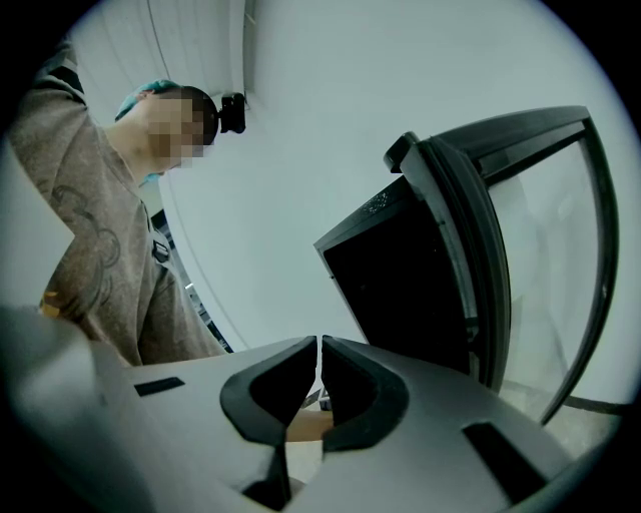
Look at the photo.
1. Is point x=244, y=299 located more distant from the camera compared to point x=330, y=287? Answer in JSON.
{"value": false}
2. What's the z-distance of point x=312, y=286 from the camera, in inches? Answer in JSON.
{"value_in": 41.4}
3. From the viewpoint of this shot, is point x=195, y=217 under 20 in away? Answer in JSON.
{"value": false}
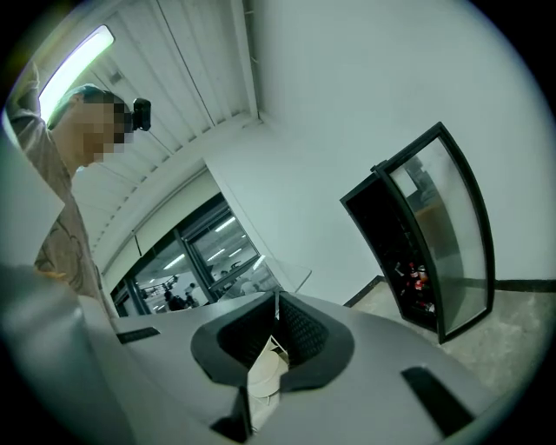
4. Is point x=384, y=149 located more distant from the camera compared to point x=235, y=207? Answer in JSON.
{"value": false}
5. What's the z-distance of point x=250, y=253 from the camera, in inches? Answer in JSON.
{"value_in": 63.8}
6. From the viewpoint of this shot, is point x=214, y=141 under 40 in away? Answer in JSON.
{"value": false}
